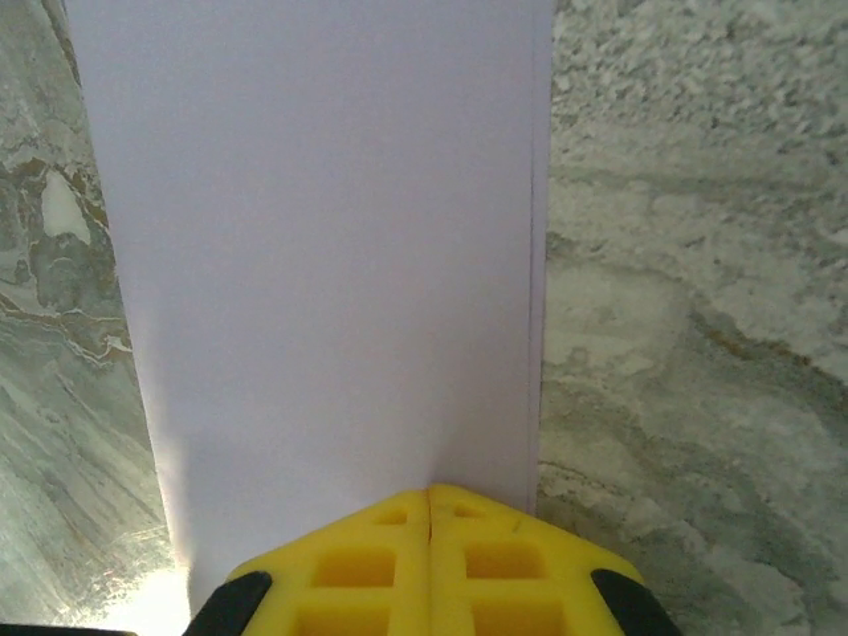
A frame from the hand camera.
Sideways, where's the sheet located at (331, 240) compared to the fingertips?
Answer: left by 1.8 centimeters
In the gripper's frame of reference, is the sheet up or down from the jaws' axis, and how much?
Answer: up by 4.5 centimeters
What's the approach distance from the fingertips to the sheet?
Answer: 2.0 centimeters
